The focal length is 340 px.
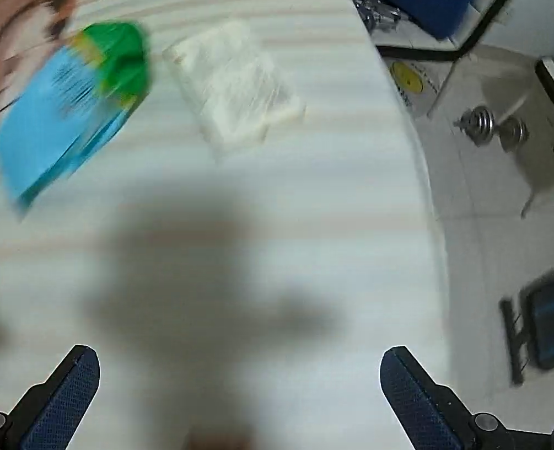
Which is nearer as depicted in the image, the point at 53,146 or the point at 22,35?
the point at 53,146

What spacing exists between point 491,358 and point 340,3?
3.656 ft

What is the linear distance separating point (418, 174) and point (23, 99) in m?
0.35

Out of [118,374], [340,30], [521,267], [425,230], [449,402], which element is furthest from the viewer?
[521,267]

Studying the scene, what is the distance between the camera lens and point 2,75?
0.30 meters

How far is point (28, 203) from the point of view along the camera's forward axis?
251 millimetres

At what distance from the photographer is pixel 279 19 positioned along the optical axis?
304mm

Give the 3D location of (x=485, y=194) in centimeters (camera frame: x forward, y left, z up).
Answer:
(105.5, -75.4, 12.3)

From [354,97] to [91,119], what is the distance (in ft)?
0.73

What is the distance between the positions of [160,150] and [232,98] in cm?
7.3

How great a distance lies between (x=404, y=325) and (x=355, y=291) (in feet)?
0.15

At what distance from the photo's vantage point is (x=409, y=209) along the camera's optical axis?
0.835 feet

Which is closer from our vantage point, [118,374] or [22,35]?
[118,374]

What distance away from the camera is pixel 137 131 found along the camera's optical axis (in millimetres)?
270

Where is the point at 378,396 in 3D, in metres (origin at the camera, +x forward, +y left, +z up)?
(0.219, -0.078, -0.123)

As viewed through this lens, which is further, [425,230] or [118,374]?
[425,230]

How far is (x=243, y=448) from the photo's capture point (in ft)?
0.68

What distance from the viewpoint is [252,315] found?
0.23 metres

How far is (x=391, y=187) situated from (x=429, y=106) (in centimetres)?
99.7

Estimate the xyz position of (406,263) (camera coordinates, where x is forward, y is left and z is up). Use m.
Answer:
(0.244, -0.099, -0.027)

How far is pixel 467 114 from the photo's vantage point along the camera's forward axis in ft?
3.51

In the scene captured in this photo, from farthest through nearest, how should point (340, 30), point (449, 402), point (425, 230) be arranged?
point (340, 30) > point (425, 230) > point (449, 402)

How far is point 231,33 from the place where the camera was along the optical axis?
0.28m
